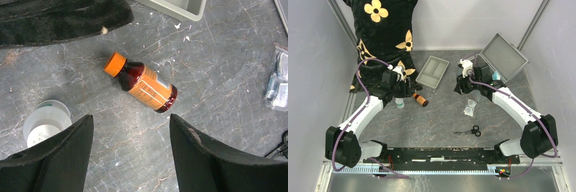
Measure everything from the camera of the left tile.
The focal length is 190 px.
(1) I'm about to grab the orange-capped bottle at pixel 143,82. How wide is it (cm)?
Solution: 4.1 centimeters
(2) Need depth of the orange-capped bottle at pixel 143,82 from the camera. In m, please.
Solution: 0.238 meters
